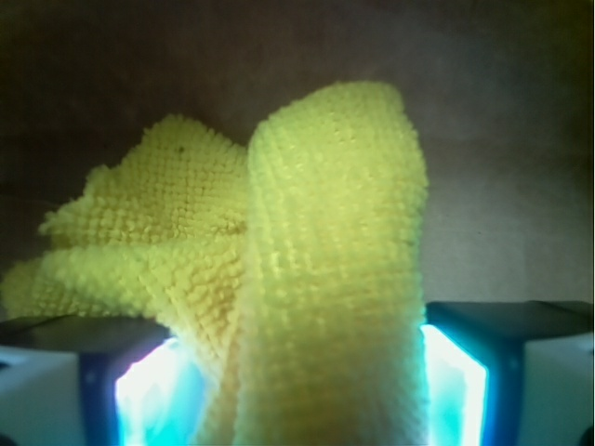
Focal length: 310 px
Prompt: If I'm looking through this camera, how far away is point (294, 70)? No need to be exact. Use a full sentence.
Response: The range from the camera to point (294, 70) is 6cm.

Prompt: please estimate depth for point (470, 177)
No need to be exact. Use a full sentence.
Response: Seen from the camera, point (470, 177) lies at a depth of 7cm.

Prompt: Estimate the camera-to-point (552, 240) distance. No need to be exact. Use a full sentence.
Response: From the viewpoint of this photo, point (552, 240) is 7cm away.

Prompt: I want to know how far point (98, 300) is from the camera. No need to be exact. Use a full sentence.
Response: The camera sees point (98, 300) at a depth of 6cm.

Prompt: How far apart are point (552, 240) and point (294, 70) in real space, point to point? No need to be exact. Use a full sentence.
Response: The distance of point (552, 240) from point (294, 70) is about 7cm.

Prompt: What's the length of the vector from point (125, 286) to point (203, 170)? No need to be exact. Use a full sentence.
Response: The distance of point (125, 286) from point (203, 170) is about 3cm.

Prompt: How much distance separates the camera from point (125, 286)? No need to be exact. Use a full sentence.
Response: From where the picture was taken, point (125, 286) is about 6cm away.

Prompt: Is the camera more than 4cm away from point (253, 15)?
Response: yep

